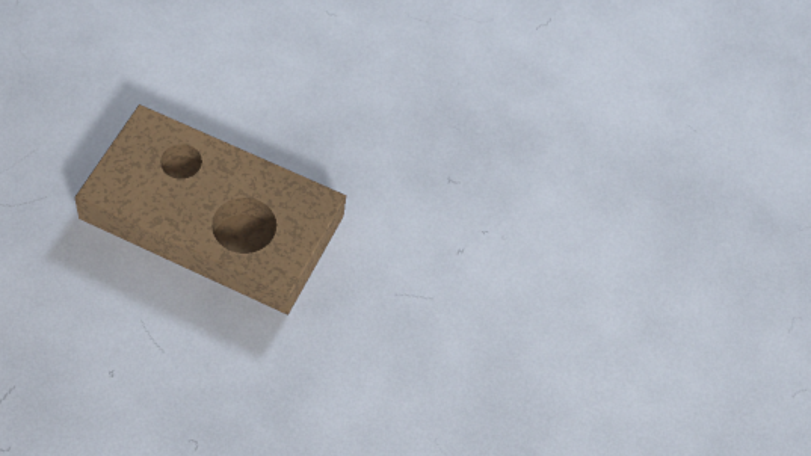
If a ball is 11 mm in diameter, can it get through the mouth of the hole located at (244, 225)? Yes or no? Yes
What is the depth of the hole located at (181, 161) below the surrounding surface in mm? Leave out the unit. 8
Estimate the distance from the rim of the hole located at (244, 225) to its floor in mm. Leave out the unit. 11
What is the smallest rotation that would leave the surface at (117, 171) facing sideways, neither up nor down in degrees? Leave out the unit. 90
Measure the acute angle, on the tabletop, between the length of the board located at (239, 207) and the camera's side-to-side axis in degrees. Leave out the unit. 24
